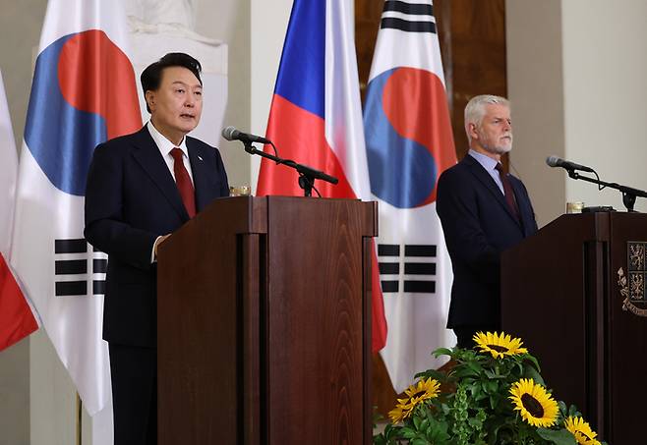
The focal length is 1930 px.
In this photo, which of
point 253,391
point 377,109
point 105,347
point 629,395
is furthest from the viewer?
point 377,109

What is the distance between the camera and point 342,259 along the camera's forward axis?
482 centimetres

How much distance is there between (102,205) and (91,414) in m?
2.24

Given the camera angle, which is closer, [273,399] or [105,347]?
[273,399]

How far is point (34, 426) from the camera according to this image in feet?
29.6

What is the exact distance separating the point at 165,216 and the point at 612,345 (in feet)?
5.44

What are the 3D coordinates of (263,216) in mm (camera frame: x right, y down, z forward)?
(-142, -14, 4535)

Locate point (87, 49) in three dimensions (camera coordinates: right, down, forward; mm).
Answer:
(-988, -723, 8078)

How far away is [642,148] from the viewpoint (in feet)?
37.0

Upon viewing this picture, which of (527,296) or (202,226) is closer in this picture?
(202,226)

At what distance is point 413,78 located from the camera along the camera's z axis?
9516 mm

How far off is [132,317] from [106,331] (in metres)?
0.12

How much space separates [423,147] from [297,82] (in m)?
0.80

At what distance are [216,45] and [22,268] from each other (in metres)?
2.42

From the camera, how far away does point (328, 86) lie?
902 cm

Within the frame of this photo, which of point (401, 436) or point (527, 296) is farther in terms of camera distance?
point (527, 296)

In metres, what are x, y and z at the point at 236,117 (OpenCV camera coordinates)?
(-0.45, -0.54, 9.95)

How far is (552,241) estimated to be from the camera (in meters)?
6.70

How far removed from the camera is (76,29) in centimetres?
807

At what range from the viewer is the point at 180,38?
9.34m

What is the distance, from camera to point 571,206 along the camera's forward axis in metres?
7.43

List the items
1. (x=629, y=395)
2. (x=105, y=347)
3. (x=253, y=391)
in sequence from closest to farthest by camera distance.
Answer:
(x=253, y=391), (x=629, y=395), (x=105, y=347)

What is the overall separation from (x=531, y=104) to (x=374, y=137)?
240cm
